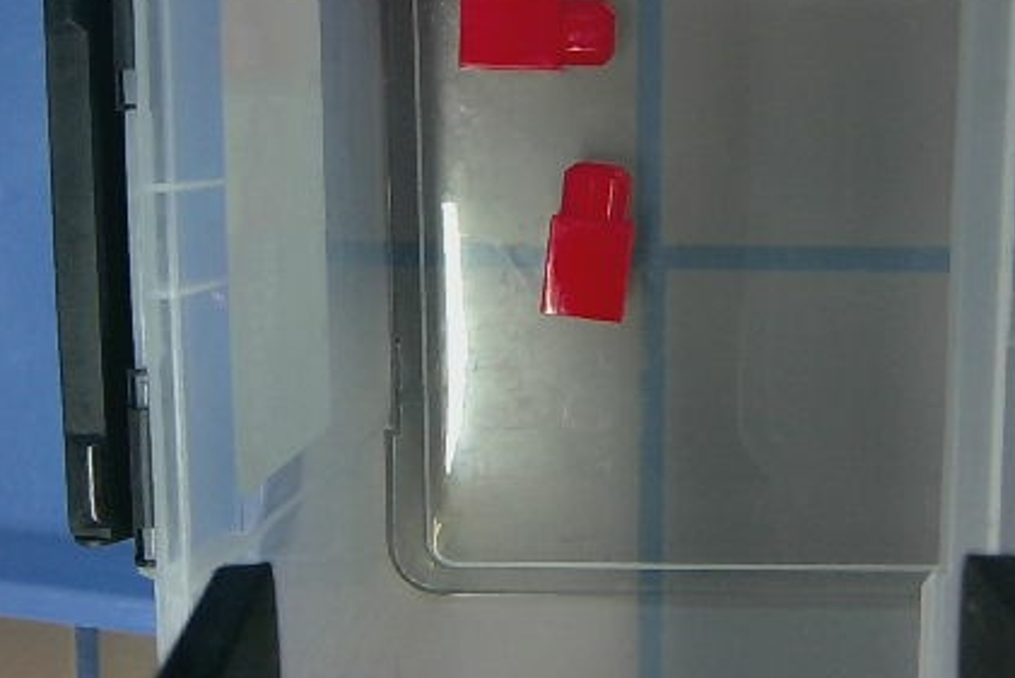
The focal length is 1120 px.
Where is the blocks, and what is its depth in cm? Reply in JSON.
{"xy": [538, 27], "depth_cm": 41.0}
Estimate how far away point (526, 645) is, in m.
0.46
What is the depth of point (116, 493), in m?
0.32
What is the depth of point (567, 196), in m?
0.42
